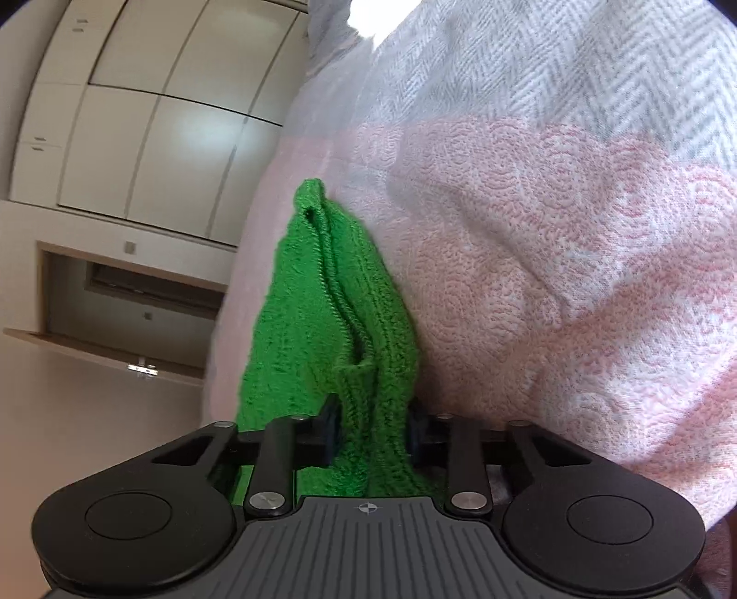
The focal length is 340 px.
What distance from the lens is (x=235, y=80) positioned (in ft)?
5.519

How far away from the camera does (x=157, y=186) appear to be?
1.831 meters

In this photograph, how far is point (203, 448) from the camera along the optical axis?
0.264 feet

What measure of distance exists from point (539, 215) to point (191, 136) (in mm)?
2342

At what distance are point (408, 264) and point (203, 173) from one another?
7.380ft

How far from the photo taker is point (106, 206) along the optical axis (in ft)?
5.704

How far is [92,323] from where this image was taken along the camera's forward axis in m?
2.788

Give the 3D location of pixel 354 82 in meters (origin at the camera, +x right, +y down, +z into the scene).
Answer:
(-0.023, -0.347, 0.419)

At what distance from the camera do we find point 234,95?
1732 mm

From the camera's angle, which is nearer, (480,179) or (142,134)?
(480,179)

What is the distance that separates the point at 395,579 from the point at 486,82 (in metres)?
0.182

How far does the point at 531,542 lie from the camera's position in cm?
4.3

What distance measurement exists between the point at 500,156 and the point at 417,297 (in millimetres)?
77

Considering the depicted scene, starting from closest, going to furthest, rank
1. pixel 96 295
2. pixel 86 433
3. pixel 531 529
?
1. pixel 531 529
2. pixel 86 433
3. pixel 96 295

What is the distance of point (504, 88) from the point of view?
0.117 metres

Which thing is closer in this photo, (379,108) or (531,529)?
(531,529)

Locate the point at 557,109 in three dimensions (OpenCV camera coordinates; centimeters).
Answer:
(6.8, -7.6, 9.3)

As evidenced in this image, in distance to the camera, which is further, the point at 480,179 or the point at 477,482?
the point at 480,179

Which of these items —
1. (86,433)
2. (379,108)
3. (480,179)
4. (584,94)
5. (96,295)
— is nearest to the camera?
(584,94)

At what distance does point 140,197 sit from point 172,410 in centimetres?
154.8

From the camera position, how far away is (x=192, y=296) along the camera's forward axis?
3405mm

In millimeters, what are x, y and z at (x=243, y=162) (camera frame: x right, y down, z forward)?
(-825, -1018, 1965)

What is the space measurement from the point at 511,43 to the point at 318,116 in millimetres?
567
